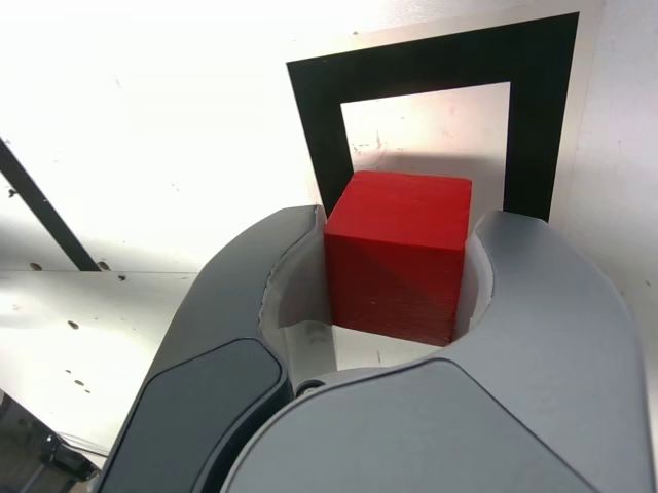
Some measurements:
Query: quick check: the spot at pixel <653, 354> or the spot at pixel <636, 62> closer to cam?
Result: The spot at pixel <636, 62> is nearer.
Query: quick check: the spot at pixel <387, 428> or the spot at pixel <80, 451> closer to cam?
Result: The spot at pixel <387, 428> is nearer.
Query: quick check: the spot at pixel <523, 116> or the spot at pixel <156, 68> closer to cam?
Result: The spot at pixel <523, 116> is nearer.
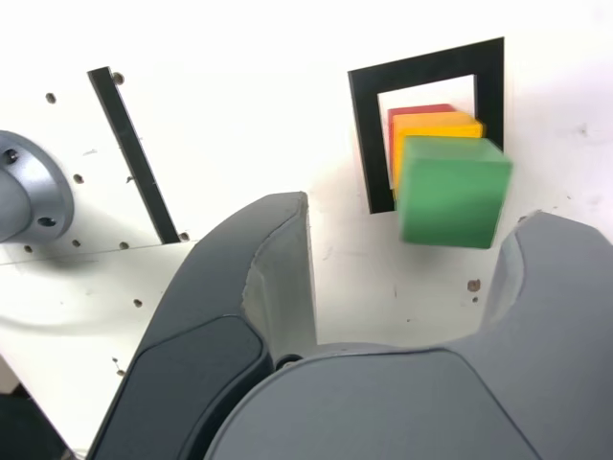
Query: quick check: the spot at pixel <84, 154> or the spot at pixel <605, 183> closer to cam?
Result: The spot at pixel <605, 183> is nearer.
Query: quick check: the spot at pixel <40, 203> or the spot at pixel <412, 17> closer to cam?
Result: The spot at pixel <412, 17> is nearer.
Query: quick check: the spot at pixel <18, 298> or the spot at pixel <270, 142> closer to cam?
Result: The spot at pixel <270, 142> is nearer.
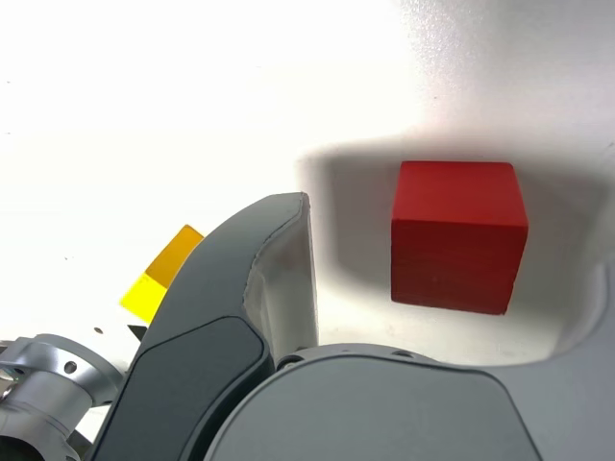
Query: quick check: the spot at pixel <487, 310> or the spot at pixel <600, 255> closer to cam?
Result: The spot at pixel <487, 310> is nearer.
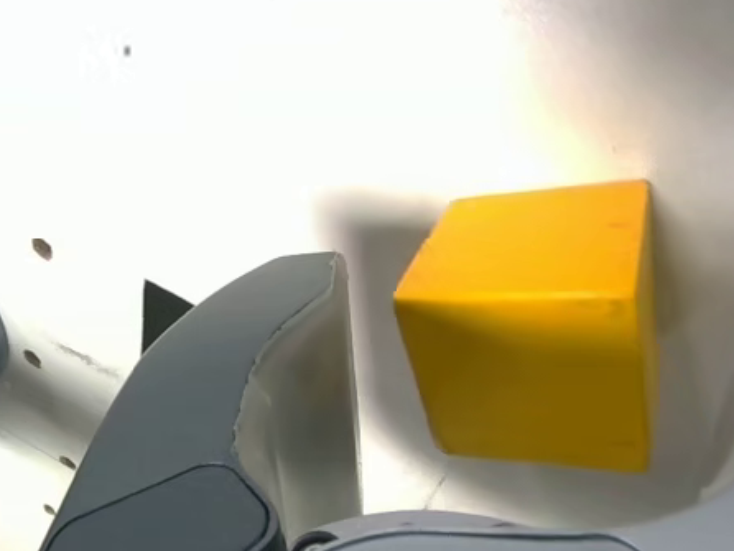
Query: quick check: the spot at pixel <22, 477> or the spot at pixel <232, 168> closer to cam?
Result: The spot at pixel <232, 168> is nearer.
